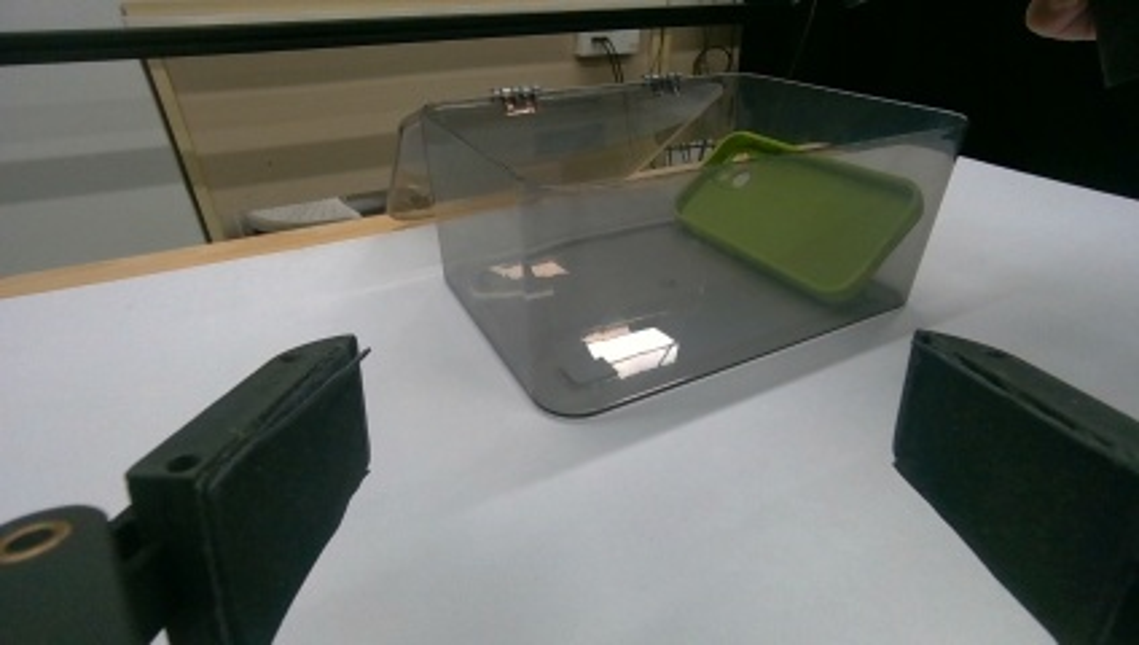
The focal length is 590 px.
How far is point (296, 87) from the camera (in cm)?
122.0
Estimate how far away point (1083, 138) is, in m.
0.913
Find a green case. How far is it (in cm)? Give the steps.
Location: (804, 213)
Opposite edges: (767, 269), (824, 159)
Size in the image = √((824 - 767)² + (269 - 159)²) = 124 px
Actual size ≈ 4.9 cm
Distance from the camera = focal length · actual size / size in the image = 590 · 4.9 / 124 = 23.3 cm
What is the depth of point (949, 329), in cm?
29.8
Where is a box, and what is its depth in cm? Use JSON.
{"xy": [686, 219], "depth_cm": 21.4}
